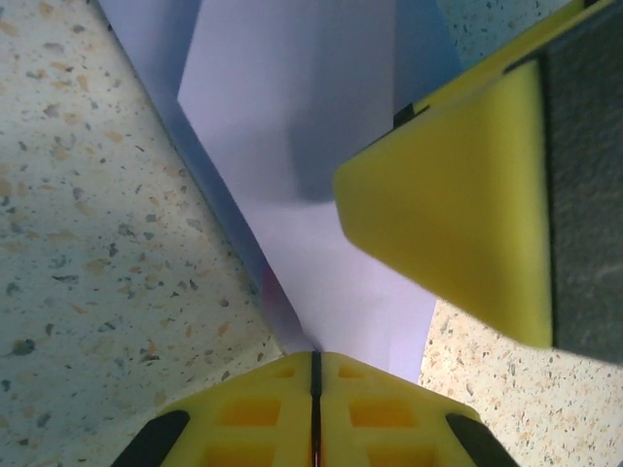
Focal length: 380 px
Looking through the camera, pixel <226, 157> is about 8 cm away.
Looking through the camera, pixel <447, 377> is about 14 cm away.
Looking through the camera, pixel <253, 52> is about 8 cm away.
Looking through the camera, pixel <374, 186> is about 6 cm away.
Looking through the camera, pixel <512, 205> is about 4 cm away.
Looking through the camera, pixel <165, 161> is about 9 cm away.
